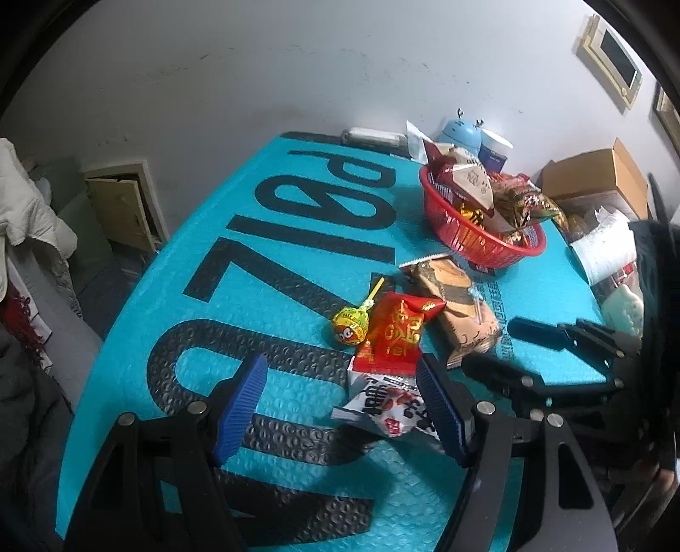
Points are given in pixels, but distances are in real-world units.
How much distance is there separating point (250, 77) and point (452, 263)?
53.6cm

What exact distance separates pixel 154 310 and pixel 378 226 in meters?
0.237

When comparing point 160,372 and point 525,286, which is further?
point 525,286

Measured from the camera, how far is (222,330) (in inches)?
6.98

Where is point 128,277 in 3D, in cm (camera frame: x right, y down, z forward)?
(-98.2, -4.5, 93.3)

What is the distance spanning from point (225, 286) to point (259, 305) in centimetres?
3.5

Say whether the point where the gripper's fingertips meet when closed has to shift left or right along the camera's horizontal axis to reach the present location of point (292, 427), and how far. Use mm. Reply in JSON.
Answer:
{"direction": "left", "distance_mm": 28}

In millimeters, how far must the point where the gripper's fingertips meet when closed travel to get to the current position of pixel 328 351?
53

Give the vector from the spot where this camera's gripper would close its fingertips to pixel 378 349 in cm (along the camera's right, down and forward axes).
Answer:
(2.8, 0.8, 4.3)

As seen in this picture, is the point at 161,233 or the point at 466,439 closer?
the point at 466,439

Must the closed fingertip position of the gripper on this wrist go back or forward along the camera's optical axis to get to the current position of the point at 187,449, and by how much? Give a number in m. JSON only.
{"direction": "back", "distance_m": 0.077}

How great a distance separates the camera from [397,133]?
46.8cm

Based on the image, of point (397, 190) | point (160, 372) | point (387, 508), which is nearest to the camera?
point (387, 508)

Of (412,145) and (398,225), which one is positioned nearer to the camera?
(398,225)

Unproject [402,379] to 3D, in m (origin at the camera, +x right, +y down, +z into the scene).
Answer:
(0.044, 0.064, 0.168)

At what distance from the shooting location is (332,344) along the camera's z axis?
0.612ft

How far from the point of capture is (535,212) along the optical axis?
0.229 meters

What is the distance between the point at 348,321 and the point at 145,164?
2.555ft

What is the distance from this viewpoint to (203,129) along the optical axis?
0.483 meters

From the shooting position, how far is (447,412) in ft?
0.248

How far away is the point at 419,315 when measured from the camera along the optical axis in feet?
0.588

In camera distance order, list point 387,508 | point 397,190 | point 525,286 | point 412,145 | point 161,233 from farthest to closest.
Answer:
1. point 161,233
2. point 412,145
3. point 397,190
4. point 525,286
5. point 387,508

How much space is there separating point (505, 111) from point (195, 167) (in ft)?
2.514

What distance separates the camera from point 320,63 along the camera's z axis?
0.369 meters

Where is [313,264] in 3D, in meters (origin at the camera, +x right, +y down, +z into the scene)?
(-0.022, -0.020, 0.232)

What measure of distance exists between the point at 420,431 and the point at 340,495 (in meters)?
0.064

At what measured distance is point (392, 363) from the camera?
0.556ft
